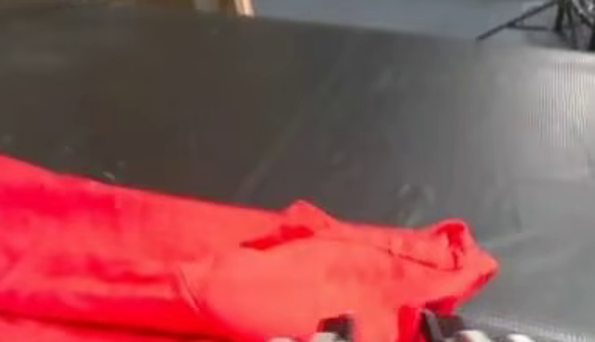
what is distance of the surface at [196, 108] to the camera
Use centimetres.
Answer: 48.0 cm
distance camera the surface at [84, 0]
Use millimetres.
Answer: 721 mm
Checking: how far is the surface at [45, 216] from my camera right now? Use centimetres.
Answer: 35.1 cm
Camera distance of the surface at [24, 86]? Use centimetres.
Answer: 54.7 cm
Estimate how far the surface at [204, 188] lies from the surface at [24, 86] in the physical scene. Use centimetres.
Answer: 27.2 cm
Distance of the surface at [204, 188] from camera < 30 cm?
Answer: no
